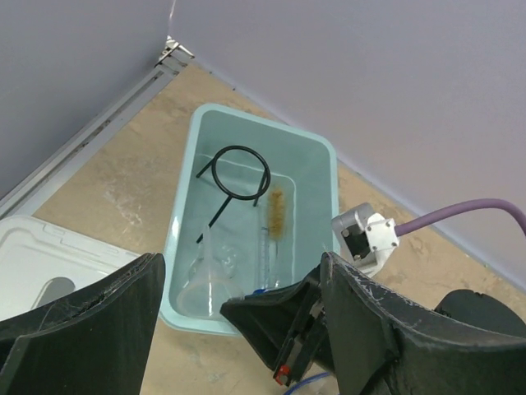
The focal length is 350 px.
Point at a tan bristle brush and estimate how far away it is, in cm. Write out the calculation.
Pixel: (277, 206)
Edges: (276, 187), (276, 240)
Size in pixels = 240 - 187 = 53 px
Real size ≈ 9.3 cm
Depth = focal length × real size / size in pixels = 350 × 9.3 / 53 = 61.4 cm
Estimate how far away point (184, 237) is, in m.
0.532
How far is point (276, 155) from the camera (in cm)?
54.7
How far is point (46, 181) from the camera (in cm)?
51.8
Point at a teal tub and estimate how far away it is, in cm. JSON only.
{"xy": [297, 152], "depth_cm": 53.9}
